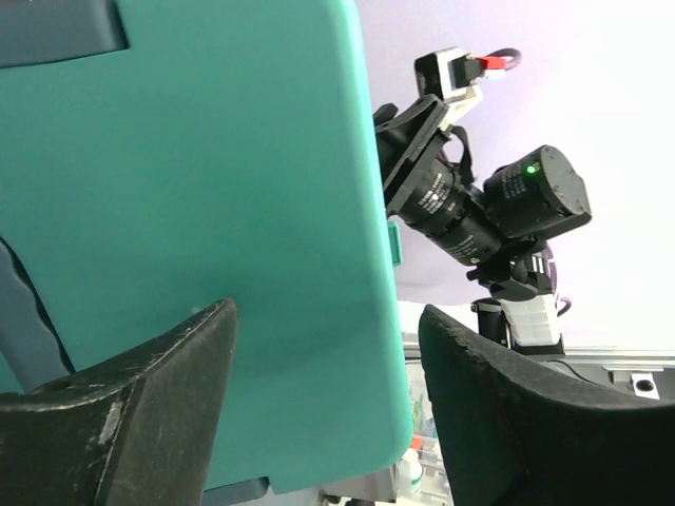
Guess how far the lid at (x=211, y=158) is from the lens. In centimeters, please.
About 13.3 centimeters.
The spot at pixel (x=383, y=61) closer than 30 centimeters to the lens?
No.
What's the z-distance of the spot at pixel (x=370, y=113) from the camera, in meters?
About 0.136 meters.
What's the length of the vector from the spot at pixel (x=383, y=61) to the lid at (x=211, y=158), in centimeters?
About 67.7 centimeters.
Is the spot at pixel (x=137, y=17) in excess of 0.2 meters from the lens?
No.
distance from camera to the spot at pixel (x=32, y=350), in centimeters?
About 15.4 centimeters.
